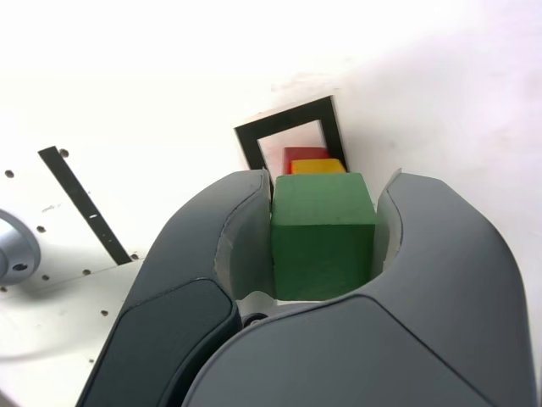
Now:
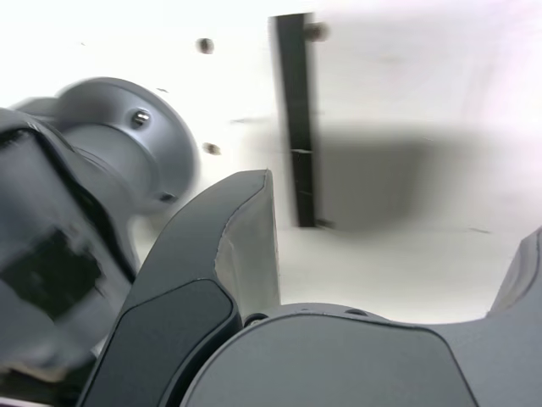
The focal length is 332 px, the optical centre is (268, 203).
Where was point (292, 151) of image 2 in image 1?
[86, 217]
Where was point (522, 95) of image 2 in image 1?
[183, 156]
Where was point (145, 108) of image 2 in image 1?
out of view
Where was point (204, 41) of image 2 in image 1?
[9, 171]
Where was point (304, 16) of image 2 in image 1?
[56, 147]
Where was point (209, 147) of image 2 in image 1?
[39, 228]
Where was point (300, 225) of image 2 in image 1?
[117, 262]
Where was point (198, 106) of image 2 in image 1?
[20, 206]
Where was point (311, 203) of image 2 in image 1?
[115, 246]
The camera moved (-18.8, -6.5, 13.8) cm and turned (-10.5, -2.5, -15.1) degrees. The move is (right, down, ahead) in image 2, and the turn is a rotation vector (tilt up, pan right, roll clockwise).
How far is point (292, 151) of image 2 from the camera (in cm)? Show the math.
Same point in image 1: (86, 217)
Lens distortion: small
Without the rotation = (86, 217) rotated by (10.5, 2.5, 15.1) degrees = (111, 111)
Parallax in x = 111 - 292 = -181 px
Pixels from centre = 111 - 268 = -157 px
Depth = (focal length * move right - pixels from centre * move ahead) / parallax = (332 * (-18.8) - (-157) * 13.8) / (-181) = (-6241.6 - (-2166.6)) / (-181) = -4075 / (-181) = 22.5 cm
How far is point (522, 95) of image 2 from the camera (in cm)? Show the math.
Same point in image 1: (183, 156)
Lens distortion: small
Without the rotation = (183, 156) rotated by (10.5, 2.5, 15.1) degrees = (218, 73)
Parallax in x = 218 - 522 = -304 px
Pixels from centre = 218 - 268 = -50 px
Depth = (focal length * move right - pixels from centre * move ahead) / parallax = (332 * (-18.8) - (-50) * 13.8) / (-304) = (-6241.6 - (-690)) / (-304) = -5551.6 / (-304) = 18.3 cm
